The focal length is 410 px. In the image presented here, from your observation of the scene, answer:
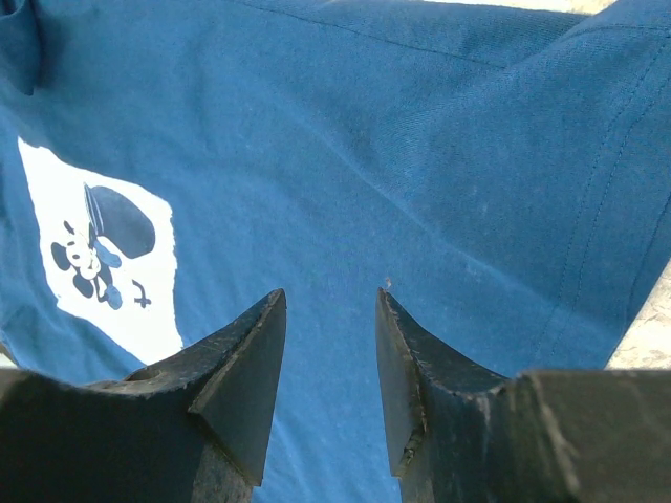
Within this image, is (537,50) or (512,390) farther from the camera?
(537,50)

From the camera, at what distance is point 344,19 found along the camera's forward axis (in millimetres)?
177

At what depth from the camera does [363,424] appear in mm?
258

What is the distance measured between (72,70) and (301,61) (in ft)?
0.630

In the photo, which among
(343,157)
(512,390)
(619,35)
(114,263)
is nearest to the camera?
(512,390)

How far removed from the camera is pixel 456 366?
8.1 centimetres

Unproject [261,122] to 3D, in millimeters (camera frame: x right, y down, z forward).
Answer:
(-43, -67, 217)

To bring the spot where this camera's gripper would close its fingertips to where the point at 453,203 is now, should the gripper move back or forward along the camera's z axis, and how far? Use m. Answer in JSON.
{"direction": "forward", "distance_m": 0.031}

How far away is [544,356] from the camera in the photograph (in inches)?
7.15

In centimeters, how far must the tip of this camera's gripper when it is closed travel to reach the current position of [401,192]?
6.9

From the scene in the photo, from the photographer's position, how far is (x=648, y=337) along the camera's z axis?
16.2 cm

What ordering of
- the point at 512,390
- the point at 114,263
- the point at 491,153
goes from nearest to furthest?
the point at 512,390, the point at 491,153, the point at 114,263

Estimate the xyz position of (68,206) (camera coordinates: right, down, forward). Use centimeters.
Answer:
(-23.3, -3.6, 34.6)

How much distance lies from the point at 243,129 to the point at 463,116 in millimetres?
119

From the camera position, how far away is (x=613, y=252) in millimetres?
154

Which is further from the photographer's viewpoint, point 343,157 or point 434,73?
point 343,157

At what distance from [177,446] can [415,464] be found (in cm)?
3.6

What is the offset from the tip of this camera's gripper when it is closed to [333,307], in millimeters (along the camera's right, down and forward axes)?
(0, 15, 88)

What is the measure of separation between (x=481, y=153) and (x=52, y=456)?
0.165m

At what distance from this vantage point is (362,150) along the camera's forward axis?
0.634 ft

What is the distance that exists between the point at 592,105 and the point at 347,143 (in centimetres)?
10.0

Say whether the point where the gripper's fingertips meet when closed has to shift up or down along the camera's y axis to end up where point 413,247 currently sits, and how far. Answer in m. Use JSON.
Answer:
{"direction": "up", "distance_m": 0.019}

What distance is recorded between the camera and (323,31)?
0.600 ft

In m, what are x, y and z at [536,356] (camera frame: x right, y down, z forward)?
(0.086, 0.048, 0.184)

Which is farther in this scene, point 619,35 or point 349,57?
point 349,57

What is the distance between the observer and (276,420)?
30.6 centimetres

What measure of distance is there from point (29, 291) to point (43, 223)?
118 millimetres
